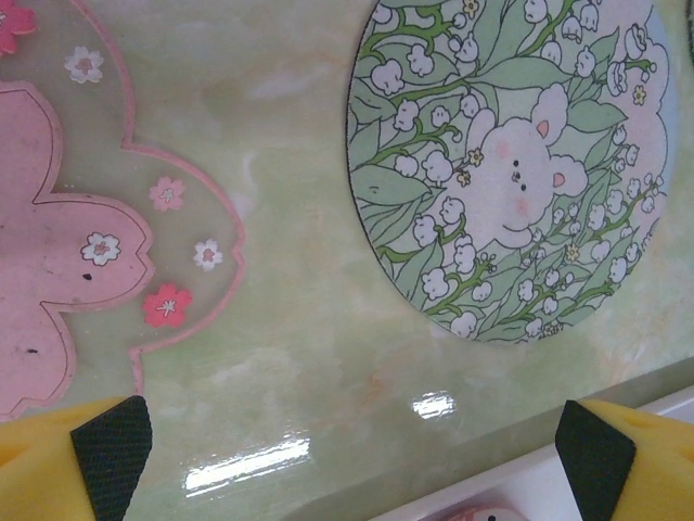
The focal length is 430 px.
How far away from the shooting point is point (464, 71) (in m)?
0.17

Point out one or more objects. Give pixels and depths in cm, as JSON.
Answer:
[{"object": "round bunny coaster", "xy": [510, 163], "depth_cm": 18.1}, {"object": "pink flower coaster", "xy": [43, 282], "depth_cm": 12.7}]

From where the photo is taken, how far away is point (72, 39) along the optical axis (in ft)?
0.40

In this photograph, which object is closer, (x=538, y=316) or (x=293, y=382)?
(x=293, y=382)

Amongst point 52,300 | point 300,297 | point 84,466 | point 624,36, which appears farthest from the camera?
point 624,36

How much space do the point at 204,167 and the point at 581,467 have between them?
5.13 inches

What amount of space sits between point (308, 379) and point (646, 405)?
199mm

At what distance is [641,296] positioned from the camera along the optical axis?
0.751 ft

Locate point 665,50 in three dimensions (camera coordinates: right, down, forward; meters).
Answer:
(0.154, -0.101, 0.205)

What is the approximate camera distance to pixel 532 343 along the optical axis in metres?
0.20

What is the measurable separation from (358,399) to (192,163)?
0.11 metres

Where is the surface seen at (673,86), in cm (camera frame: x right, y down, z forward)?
(16.3, -8.7, 21.1)

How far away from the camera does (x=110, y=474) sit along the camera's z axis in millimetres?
81

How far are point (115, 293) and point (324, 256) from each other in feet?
0.23

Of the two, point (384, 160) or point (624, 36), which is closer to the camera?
point (384, 160)

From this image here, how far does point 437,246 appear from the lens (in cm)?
17.4

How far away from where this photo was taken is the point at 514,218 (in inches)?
7.35

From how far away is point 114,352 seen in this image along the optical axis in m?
0.14
